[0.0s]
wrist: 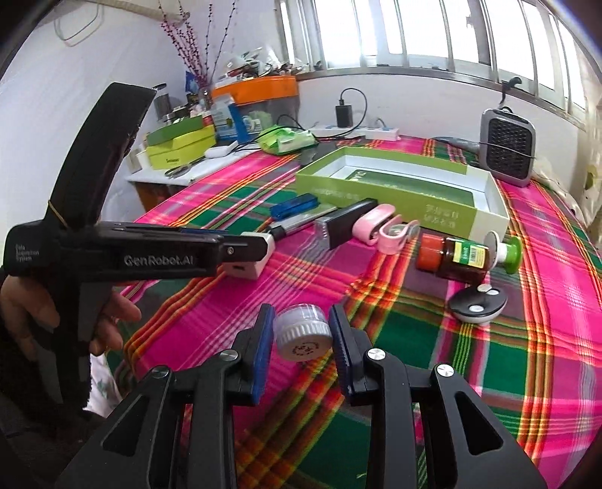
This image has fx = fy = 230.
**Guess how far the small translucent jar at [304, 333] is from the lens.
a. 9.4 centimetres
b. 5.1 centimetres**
a.

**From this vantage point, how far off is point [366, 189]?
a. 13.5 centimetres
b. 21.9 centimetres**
b.

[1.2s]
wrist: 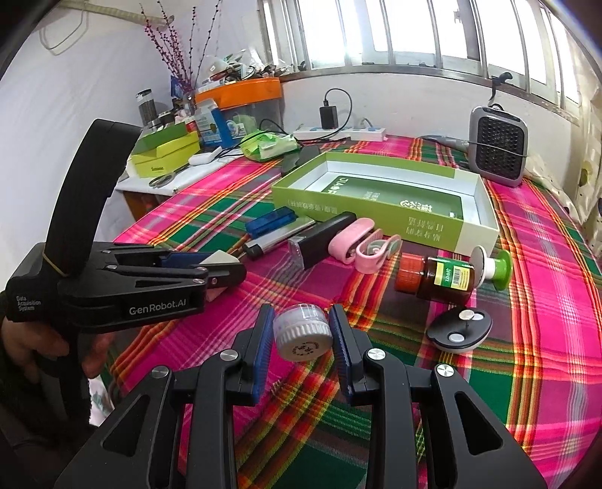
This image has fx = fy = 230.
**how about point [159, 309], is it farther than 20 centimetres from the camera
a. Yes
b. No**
b.

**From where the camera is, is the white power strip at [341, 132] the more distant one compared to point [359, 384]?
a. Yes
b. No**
a.

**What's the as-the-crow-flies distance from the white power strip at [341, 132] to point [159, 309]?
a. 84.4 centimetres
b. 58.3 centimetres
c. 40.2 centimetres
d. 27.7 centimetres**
b.

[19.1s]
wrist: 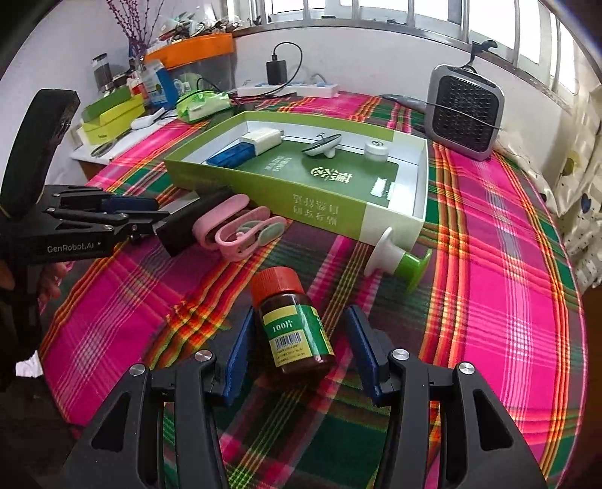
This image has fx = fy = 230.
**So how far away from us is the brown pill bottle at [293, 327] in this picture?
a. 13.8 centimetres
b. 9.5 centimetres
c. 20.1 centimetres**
b.

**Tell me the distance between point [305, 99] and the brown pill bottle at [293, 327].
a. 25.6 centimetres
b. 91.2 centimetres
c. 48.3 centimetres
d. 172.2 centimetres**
c.

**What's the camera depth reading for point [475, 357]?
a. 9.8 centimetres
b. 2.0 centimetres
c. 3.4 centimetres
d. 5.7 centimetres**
a.

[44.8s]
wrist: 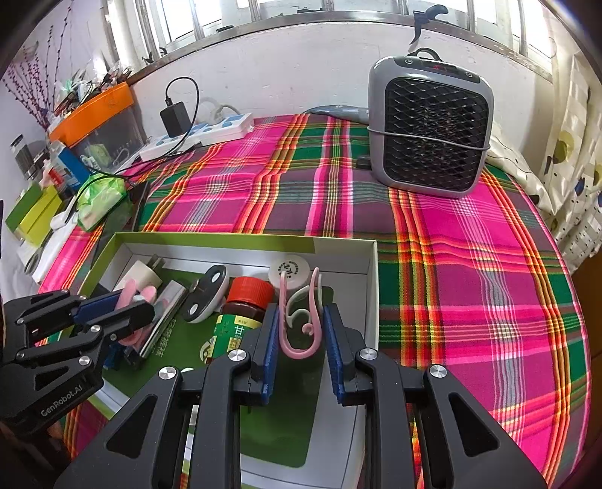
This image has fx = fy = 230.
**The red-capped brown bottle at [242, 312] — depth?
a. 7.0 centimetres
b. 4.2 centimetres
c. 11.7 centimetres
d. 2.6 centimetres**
c.

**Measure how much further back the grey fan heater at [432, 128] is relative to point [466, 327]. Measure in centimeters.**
2.9 centimetres

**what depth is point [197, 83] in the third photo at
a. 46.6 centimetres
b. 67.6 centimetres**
a.

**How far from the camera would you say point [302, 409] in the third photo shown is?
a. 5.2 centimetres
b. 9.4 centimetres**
b.

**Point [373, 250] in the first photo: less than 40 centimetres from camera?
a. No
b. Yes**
b.

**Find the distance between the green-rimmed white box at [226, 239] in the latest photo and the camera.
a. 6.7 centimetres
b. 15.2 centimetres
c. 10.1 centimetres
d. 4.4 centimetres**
b.

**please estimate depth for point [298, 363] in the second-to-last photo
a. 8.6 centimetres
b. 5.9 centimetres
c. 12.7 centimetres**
a.

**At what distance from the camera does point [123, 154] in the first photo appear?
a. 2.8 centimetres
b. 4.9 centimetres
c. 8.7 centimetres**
c.

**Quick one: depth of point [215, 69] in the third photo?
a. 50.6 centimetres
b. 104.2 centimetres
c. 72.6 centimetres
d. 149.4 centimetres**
a.

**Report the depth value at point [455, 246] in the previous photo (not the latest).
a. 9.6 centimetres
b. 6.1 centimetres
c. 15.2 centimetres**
c.

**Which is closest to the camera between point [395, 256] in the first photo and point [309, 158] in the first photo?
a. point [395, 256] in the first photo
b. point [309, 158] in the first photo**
a.

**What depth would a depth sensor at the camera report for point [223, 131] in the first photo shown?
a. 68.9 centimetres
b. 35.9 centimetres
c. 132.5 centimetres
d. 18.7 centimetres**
a.

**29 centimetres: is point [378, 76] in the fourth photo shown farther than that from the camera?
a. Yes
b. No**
b.

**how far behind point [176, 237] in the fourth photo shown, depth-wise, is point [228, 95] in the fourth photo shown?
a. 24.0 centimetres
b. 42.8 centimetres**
a.

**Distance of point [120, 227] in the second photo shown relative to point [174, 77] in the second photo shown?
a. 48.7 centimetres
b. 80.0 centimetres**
b.

